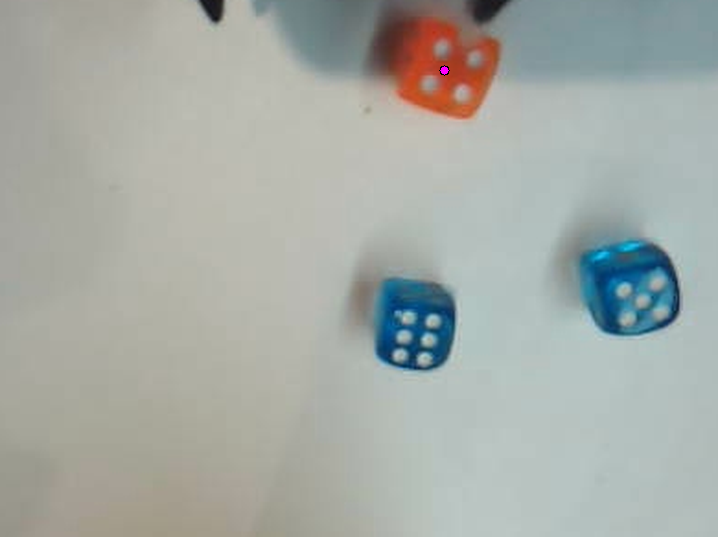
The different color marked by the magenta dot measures 0.6 in across.
